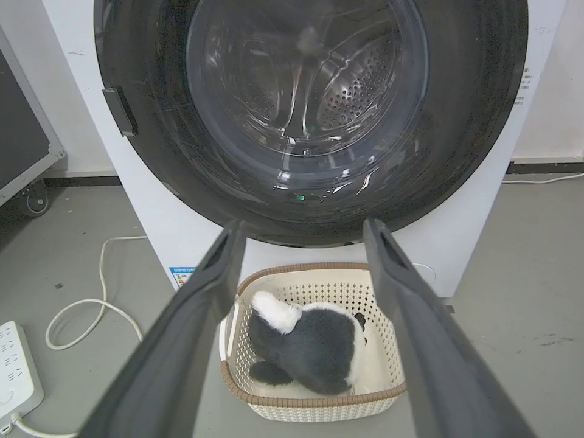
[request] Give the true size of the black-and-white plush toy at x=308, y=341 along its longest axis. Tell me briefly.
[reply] I'd guess 208 millimeters.
